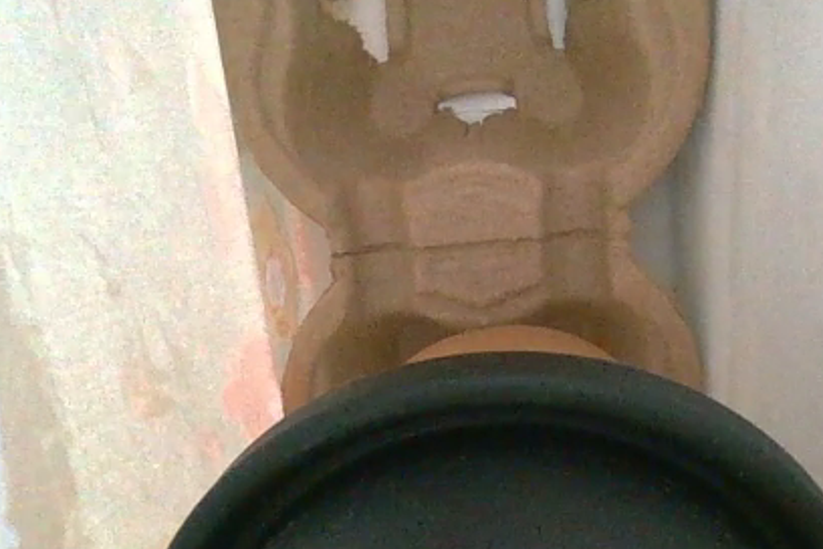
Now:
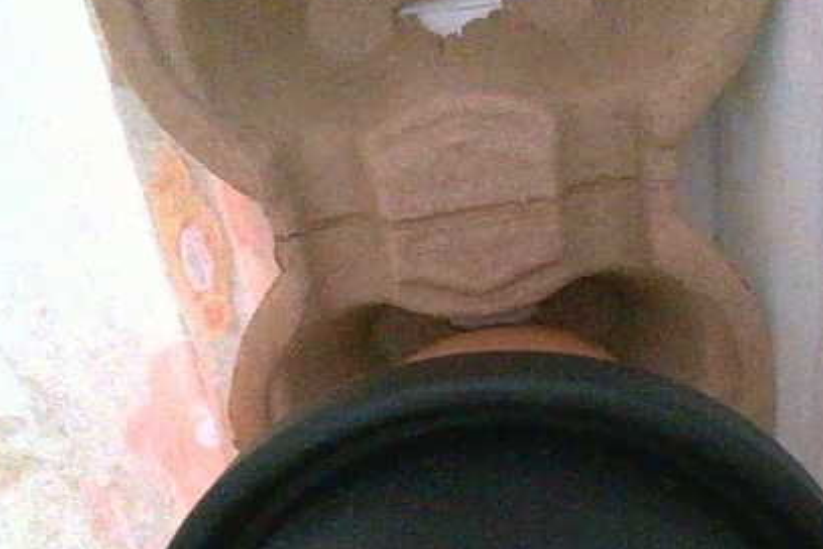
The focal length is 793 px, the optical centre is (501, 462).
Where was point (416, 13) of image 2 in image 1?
[451, 106]
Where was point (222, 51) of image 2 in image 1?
[307, 121]
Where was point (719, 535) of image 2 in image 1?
on the gripper
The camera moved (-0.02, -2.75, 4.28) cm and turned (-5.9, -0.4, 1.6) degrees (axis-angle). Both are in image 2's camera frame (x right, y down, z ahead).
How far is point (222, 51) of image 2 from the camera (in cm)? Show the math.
Match in image 1: (307, 121)
Lens distortion: small
Corrected for the turn = (307, 121) rotated by (5.9, 0.4, -1.6) degrees = (292, 26)
Shift in x = 292 − 222 = 70 px
Pixels from centre = 292 − 501 = -209 px
Depth = (focal length × move right − pixels from centre × move ahead) ÷ shift = (793 × (-0.02) − (-209) × 4.28) ÷ 70 = (-15.86 − (-894.52)) ÷ 70 = 878.66 ÷ 70 = 12.6 cm
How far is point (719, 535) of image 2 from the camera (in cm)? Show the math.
Match in image 1: it moves with the camera, so can't triangulate
Estimated depth ≈ 7.6 cm
